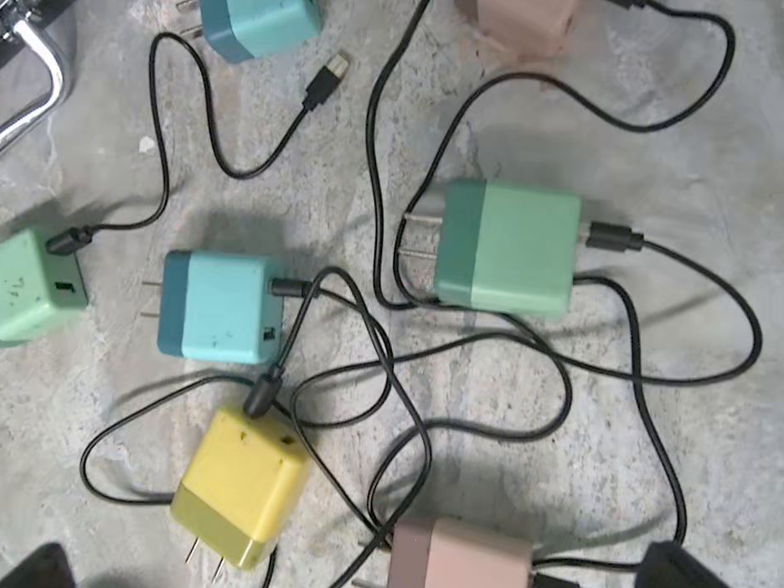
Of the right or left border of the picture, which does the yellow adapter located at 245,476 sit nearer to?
Left.
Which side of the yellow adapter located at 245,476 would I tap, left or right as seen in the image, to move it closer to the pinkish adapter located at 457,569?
Left.
